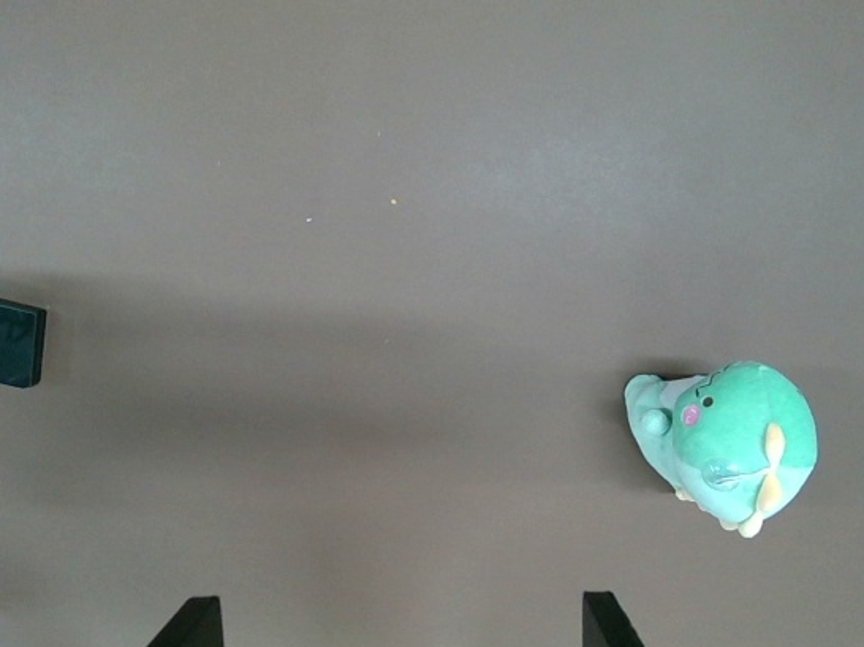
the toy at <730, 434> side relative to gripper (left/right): Right
